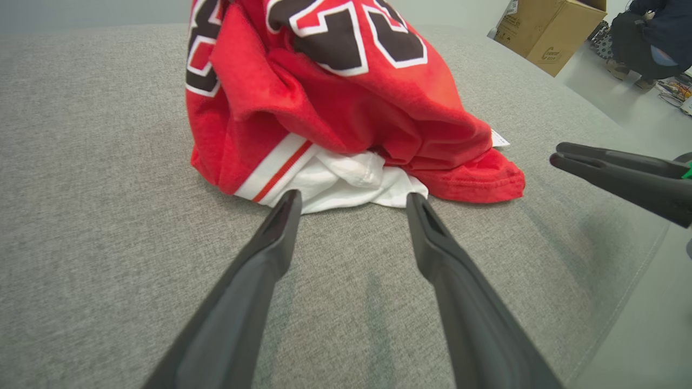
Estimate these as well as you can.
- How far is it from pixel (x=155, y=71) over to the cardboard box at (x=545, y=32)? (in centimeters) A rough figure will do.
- 115 cm
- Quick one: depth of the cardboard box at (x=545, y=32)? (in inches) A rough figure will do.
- 34 in
